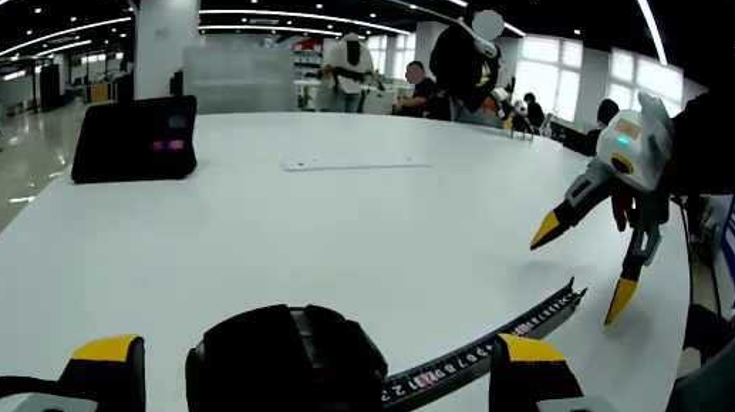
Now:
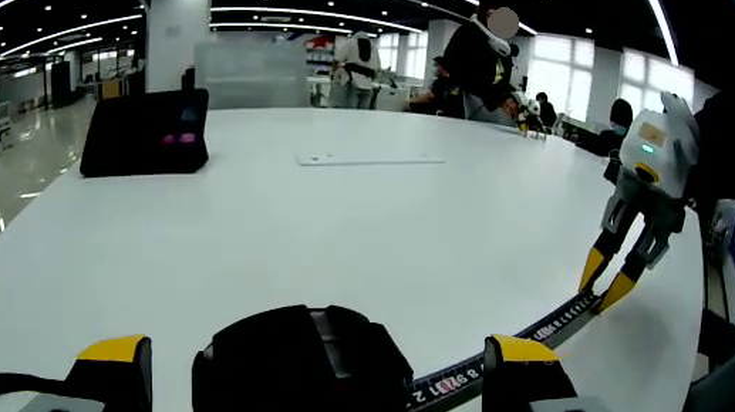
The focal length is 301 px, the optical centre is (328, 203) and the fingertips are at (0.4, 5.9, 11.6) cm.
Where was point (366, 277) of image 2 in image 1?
[349, 279]
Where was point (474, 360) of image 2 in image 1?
[451, 355]
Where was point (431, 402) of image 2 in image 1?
[410, 395]
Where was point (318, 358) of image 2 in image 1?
[297, 352]
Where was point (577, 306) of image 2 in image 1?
[556, 303]
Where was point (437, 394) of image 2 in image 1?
[415, 388]
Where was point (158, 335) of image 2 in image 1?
[149, 336]
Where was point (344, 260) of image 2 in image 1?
[328, 262]
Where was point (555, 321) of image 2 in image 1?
[533, 318]
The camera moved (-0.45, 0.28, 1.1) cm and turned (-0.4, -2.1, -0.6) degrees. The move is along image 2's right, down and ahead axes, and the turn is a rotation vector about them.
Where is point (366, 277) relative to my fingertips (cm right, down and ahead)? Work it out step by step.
In image 1: (349, 279)
Lens distortion: small
Without the rotation = (349, 279) rotated by (0.4, 2.1, 0.6) degrees = (359, 277)
Parallax in x = 359 - 366 = -7 px, too small to triangulate
Depth by eye ≈ 24.8 cm
Right of the camera ≈ 3.2 cm
Down from the camera ≈ 6.3 cm
Offset = (right, down, depth) - fingertips = (3.2, 6.3, 24.8) - (0.4, 5.9, 11.6) = (2.8, 0.4, 13.2) cm
Between the fingers? no
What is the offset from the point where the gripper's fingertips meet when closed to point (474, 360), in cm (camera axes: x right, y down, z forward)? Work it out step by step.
In image 1: (451, 355)
Lens distortion: too large to triangulate
Depth by eye ≈ 15.5 cm
Right of the camera ≈ 9.2 cm
Down from the camera ≈ 9.9 cm
Offset = (right, down, depth) - fingertips = (9.2, 9.9, 15.5) - (0.4, 5.9, 11.6) = (8.8, 4.0, 3.9) cm
Between the fingers? no
